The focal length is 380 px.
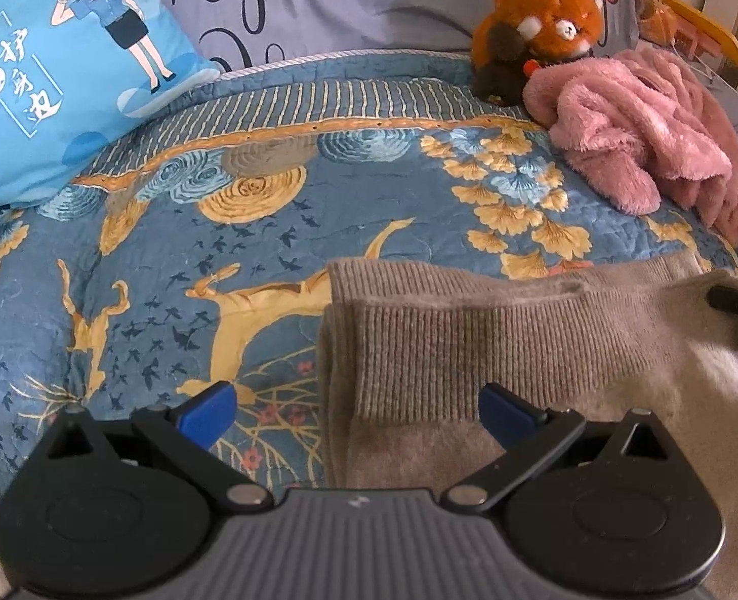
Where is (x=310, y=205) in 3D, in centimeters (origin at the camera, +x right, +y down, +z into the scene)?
(-4.6, -7.4, 28.6)

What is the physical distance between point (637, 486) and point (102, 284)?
1.195 ft

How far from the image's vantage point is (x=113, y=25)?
0.832ft

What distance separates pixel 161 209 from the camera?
0.964 ft

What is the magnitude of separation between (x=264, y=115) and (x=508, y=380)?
36.4cm

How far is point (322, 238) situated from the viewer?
26.6 cm

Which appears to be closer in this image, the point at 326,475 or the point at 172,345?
the point at 326,475

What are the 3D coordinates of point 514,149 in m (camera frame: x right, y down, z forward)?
(0.157, -0.161, 0.361)

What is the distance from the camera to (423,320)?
0.554ft

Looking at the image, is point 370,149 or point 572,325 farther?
point 370,149

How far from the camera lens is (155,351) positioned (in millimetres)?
215

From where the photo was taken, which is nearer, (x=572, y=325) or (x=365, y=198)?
(x=572, y=325)

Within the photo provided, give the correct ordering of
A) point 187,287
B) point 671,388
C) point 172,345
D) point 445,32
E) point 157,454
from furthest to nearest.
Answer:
1. point 445,32
2. point 187,287
3. point 172,345
4. point 671,388
5. point 157,454

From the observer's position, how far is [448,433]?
0.160 meters

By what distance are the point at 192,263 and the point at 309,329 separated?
0.110 metres

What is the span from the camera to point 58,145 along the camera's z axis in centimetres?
26.9

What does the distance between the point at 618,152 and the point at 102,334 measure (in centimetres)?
50.3

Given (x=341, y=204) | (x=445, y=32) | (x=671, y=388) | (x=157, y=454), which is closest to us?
(x=157, y=454)

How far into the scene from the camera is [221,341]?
0.218 meters

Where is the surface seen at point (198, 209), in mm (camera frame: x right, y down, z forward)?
(-143, -75, 285)

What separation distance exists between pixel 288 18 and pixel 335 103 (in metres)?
0.179

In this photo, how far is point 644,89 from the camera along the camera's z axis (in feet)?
1.044

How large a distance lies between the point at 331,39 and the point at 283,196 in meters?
0.313
